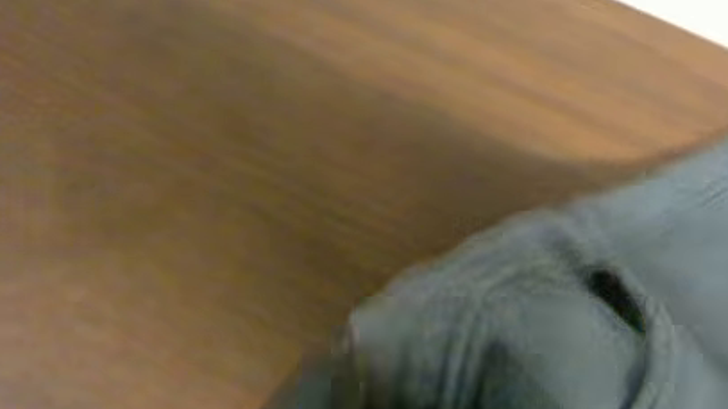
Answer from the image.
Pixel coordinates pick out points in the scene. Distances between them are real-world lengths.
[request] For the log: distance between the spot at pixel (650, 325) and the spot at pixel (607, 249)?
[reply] About 5 cm
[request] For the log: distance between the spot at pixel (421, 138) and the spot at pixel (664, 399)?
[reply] About 19 cm
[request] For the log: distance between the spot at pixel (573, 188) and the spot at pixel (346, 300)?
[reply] About 15 cm
